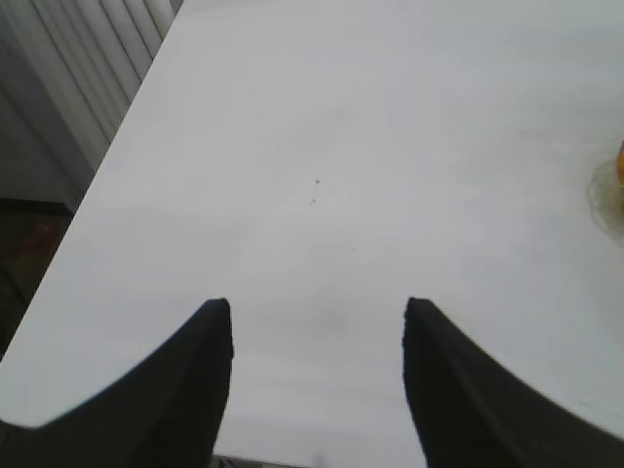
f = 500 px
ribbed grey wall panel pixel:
<69, 88>
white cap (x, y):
no white cap visible
